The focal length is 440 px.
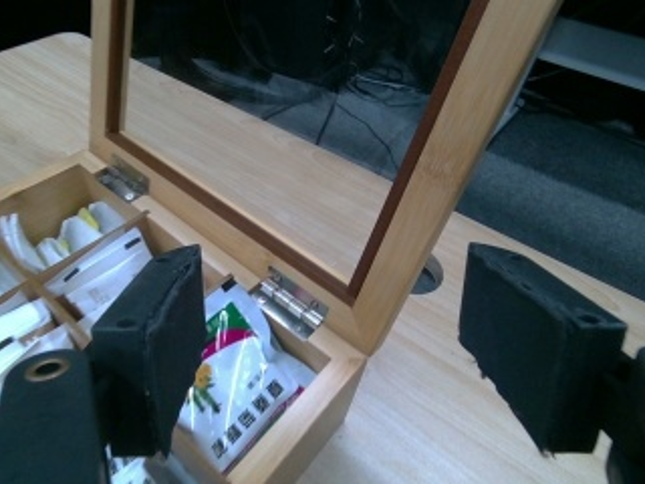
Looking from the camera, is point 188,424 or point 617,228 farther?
point 617,228

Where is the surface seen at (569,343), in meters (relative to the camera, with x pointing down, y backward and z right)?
(0.016, -0.069, 0.037)

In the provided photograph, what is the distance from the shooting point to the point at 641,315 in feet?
1.102

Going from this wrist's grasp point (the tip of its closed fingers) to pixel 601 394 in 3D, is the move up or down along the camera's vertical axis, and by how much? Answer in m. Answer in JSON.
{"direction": "down", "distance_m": 0.017}

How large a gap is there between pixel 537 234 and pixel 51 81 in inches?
51.70

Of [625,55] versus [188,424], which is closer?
[188,424]

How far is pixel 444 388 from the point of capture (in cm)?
27.7

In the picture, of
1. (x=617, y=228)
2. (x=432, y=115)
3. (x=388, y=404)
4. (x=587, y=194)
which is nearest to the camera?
(x=432, y=115)

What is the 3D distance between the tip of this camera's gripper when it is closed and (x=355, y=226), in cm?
11.2

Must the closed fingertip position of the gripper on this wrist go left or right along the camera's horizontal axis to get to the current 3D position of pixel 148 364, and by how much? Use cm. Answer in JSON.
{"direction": "left", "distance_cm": 2.8}

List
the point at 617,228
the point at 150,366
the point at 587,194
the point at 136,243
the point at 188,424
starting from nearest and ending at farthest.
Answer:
the point at 150,366 < the point at 188,424 < the point at 136,243 < the point at 617,228 < the point at 587,194

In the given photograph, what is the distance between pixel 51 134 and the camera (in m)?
0.407

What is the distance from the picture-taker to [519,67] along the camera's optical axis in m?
0.143

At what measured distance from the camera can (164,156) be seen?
259 millimetres

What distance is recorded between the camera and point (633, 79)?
5.059 feet

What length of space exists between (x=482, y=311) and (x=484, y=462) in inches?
7.91

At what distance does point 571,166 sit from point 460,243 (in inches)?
59.50

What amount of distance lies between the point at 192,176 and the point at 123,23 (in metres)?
0.092

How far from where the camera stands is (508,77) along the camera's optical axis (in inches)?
5.69

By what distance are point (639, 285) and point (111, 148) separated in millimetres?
1433

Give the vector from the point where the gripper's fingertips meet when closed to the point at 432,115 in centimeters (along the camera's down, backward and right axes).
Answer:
(-5.2, -4.6, 3.7)

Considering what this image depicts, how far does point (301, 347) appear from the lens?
0.695ft

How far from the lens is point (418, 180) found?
166mm

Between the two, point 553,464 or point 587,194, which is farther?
point 587,194

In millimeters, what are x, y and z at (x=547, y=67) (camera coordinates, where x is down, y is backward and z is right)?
(-693, -1789, 890)

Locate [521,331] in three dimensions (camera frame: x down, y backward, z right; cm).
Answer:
(1.6, -7.9, 3.5)

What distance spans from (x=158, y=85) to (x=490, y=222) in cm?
127.1
